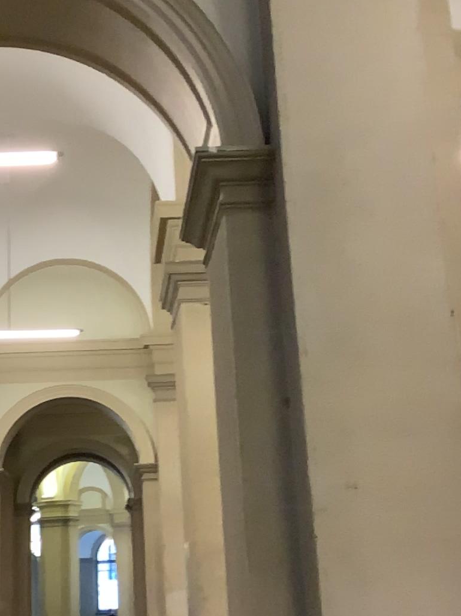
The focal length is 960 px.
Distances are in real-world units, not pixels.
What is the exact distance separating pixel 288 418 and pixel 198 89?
1268mm

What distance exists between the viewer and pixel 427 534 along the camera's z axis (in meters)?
2.93

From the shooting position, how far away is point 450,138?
11.5 ft

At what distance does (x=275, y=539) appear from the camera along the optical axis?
3.06m

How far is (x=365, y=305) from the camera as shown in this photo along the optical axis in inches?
123

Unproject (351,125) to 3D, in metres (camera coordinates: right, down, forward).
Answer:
(0.41, -0.62, 3.30)

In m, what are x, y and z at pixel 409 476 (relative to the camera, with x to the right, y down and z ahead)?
(0.55, 0.52, 2.98)

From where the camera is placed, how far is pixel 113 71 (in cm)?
404

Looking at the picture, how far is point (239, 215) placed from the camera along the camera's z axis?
3367 mm

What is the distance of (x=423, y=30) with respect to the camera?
347 centimetres

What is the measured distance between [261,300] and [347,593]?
998 mm

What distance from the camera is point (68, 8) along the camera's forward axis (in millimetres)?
3816

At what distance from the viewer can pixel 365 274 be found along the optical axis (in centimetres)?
315

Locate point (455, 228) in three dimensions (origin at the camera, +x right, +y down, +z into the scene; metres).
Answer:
(0.77, -0.27, 3.35)
